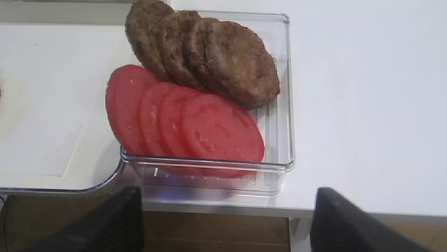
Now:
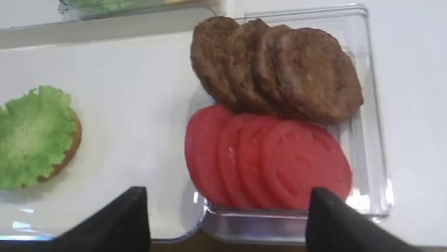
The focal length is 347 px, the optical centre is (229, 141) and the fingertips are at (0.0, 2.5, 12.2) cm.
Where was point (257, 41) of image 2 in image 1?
[191, 26]
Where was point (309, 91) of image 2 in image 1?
[233, 68]
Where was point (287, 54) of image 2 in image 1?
[216, 36]
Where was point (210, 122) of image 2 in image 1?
[137, 79]
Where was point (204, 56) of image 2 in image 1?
[139, 24]
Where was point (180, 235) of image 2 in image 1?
[89, 187]
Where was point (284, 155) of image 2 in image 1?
[204, 120]
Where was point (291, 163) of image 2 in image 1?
[210, 127]
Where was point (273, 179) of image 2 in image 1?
[191, 136]
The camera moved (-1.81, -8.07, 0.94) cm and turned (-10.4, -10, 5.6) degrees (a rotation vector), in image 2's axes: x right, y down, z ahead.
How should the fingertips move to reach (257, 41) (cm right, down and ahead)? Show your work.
Match in image 1: (191, 26)
Lens distortion: small
With the camera's turn undone = (191, 26) rotated by (10.4, 10, -5.6) degrees = (236, -46)
Parallax in y = -46 - 41 = -87 px
Pixels from centre = -46 - 141 = -187 px
Depth = (focal length * move down - pixels from centre * move ahead) / parallax = (347 * (-8.07) - (-187) * 0.94) / (-87) = (-2800.29 - (-175.78)) / (-87) = -2624.51 / (-87) = 30.2 cm
Right of the camera = (x - centre x) * depth / focal length = (257 - 229) * 30.2 / 347 = 2.4 cm
Down from the camera = (y - centre y) * depth / focal length = (41 - 141) * 30.2 / 347 = -8.7 cm
Offset = (right, down, depth) - fingertips = (2.4, -8.7, 30.2) - (0.0, 2.5, 12.2) = (2.4, -11.2, 18.0) cm
Between the fingers? no
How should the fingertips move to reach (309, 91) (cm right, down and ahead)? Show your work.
Match in image 1: (233, 68)
Lens distortion: small
With the camera's turn undone = (233, 68) rotated by (10.4, 10, -5.6) degrees = (285, -6)
Parallax in y = -6 - 91 = -97 px
Pixels from centre = -6 - 141 = -147 px
Depth = (focal length * move down - pixels from centre * move ahead) / parallax = (347 * (-8.07) - (-147) * 0.94) / (-97) = (-2800.29 - (-138.18)) / (-97) = -2662.11 / (-97) = 27.4 cm
Right of the camera = (x - centre x) * depth / focal length = (309 - 229) * 27.4 / 347 = 6.3 cm
Down from the camera = (y - centre y) * depth / focal length = (91 - 141) * 27.4 / 347 = -3.9 cm
Offset = (right, down, depth) - fingertips = (6.3, -3.9, 27.4) - (0.0, 2.5, 12.2) = (6.3, -6.4, 15.2) cm
Between the fingers? no
